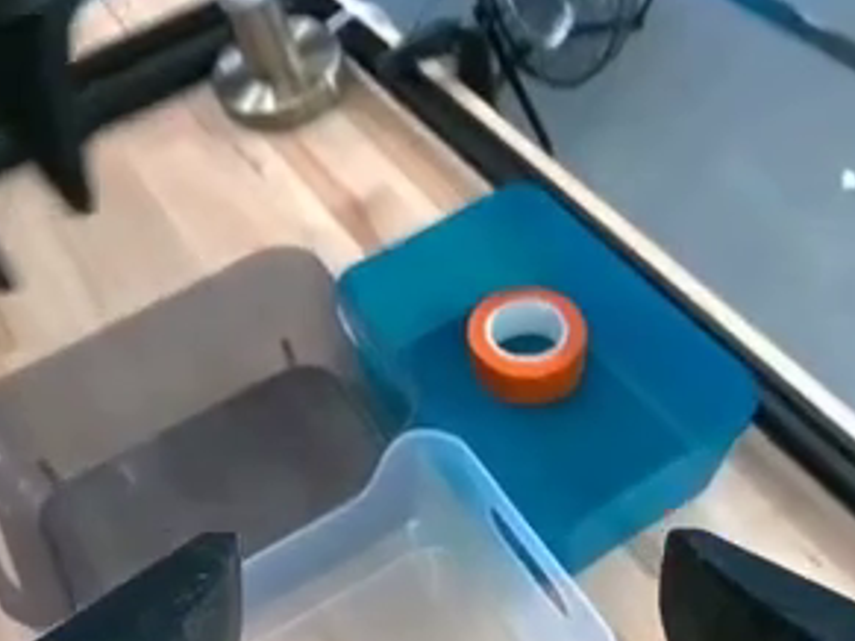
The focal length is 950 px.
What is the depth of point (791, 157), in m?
1.822
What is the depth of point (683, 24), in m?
2.121
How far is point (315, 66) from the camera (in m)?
0.681
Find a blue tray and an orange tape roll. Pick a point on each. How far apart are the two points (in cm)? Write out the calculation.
Blue tray: at (603, 460), depth ~ 47.8 cm
Orange tape roll: at (524, 324), depth ~ 51.9 cm
Offset in the image plane ~ 7.9 cm
Depth offset = 51.9 - 47.8 = 4.1 cm
Straight-line distance = sqrt(offset in the image plane**2 + depth offset**2) = sqrt(7.9**2 + 4.1**2) = 8.9 cm
